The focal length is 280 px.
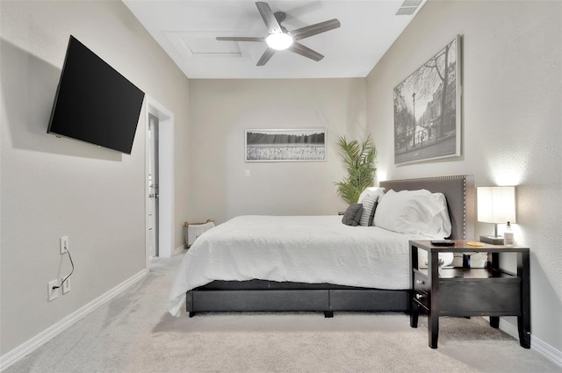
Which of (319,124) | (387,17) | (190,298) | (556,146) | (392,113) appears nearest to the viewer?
(556,146)

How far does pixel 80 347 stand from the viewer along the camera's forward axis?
179cm

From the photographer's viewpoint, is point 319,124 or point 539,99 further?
point 319,124

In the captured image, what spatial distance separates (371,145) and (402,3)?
2.10 metres

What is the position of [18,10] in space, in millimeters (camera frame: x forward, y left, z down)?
(1697, 1572, -1053)

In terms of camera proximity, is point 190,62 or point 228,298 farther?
point 190,62

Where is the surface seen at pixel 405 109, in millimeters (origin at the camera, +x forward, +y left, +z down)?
(3338, -1465, -911)

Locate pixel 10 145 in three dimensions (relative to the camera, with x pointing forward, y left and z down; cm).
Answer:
(164, 157, -24)

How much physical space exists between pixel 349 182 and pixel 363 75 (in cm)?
181

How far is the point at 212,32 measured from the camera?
11.0 feet

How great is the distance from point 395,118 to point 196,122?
126 inches

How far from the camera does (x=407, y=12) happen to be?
300 centimetres

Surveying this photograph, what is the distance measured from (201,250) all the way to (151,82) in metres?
2.40

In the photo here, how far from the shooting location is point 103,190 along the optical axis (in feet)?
8.27

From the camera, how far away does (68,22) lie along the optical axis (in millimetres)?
2104

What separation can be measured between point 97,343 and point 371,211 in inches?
97.1

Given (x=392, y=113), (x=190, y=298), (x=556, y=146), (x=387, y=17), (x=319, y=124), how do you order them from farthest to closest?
(x=319, y=124), (x=392, y=113), (x=387, y=17), (x=190, y=298), (x=556, y=146)

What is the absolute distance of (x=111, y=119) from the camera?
2.42m

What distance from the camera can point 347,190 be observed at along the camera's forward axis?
4652 millimetres

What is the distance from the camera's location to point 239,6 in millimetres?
2879

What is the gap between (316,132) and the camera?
4832mm

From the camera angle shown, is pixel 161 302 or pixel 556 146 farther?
pixel 161 302

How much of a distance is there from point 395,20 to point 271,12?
1527 millimetres
